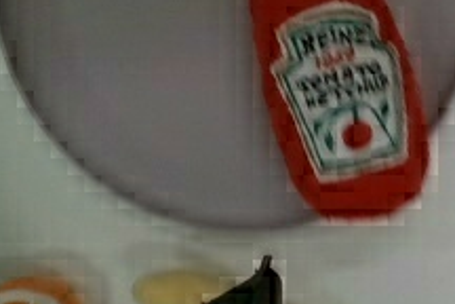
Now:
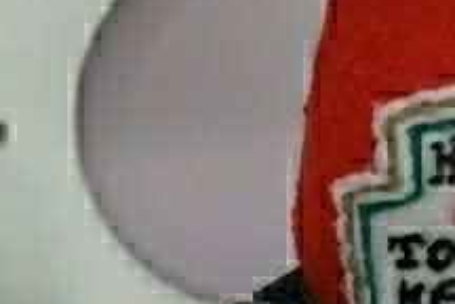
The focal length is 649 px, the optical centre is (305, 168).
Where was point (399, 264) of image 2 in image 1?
moved
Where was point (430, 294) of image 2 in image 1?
moved
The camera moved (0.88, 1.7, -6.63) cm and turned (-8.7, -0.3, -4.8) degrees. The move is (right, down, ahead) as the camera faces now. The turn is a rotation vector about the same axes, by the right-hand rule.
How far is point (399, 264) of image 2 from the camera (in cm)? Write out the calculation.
Match in image 1: it moved, so can't triangulate
Depth ≈ 13.0 cm
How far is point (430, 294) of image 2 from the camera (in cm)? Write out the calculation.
Match in image 1: it moved, so can't triangulate
Depth ≈ 12.8 cm
